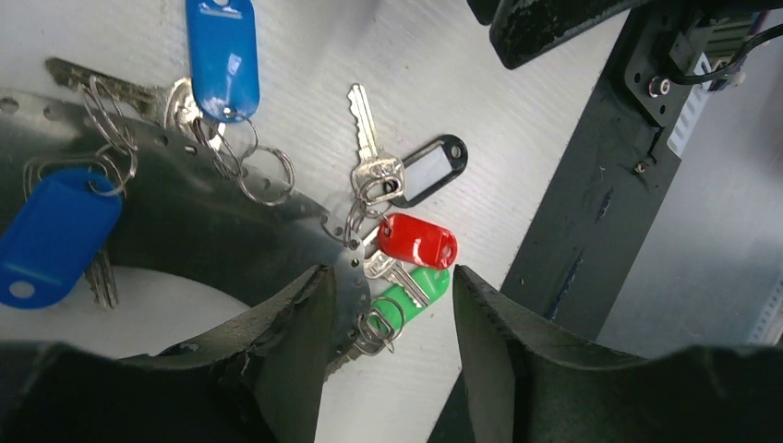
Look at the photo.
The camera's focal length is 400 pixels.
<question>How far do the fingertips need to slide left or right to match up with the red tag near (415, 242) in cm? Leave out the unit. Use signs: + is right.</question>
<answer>+1.0</answer>
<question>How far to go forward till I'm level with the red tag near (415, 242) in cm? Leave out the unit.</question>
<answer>3.8</answer>
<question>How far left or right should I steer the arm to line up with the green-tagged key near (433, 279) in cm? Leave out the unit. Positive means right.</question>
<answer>+2.0</answer>
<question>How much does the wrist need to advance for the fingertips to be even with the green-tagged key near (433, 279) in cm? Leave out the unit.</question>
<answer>3.4</answer>
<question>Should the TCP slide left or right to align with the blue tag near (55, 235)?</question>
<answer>left</answer>
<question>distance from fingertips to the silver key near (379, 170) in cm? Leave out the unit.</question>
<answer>5.6</answer>
